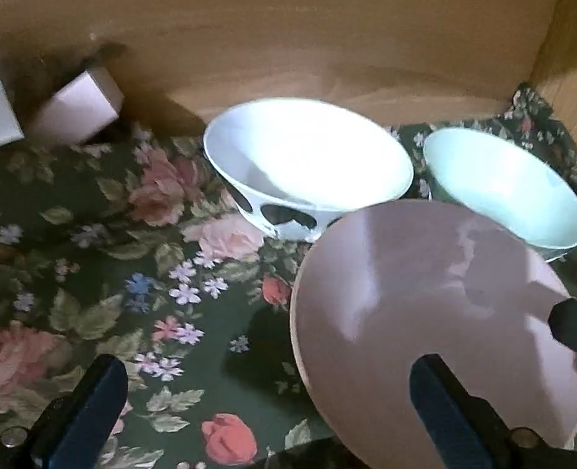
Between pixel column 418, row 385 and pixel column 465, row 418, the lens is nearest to pixel column 465, row 418.
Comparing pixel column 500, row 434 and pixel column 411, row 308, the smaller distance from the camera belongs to pixel column 500, row 434.
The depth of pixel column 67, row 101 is 17.5 cm.
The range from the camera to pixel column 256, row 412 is 16.8 cm.
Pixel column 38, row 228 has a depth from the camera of 17.6 cm.
